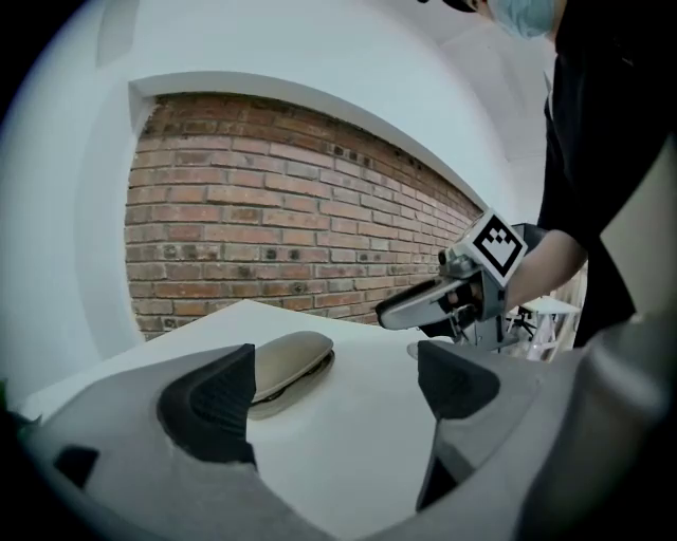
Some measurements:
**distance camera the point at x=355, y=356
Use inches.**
10.8 inches

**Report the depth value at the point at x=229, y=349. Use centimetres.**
8.4 centimetres

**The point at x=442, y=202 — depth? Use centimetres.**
91.3 centimetres

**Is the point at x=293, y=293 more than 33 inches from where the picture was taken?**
no

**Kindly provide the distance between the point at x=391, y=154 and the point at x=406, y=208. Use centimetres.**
28.0 centimetres

